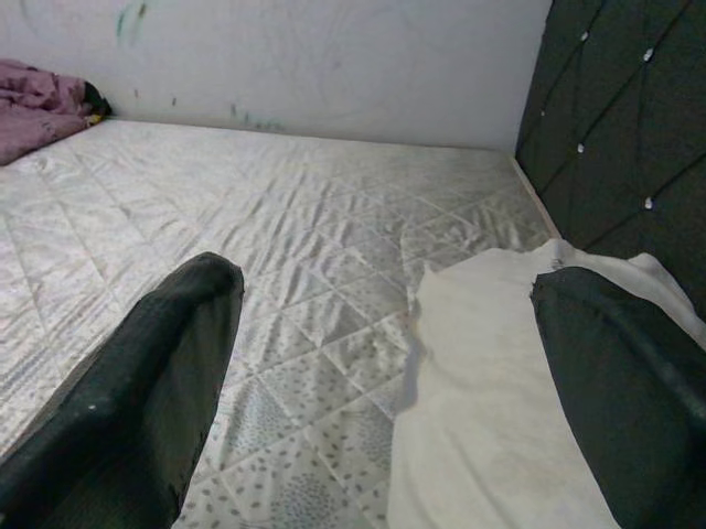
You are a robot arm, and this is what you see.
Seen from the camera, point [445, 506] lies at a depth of 329 mm.
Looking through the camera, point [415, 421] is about 421 mm away.
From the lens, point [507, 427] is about 360 mm away.
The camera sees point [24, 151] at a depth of 1151 mm.
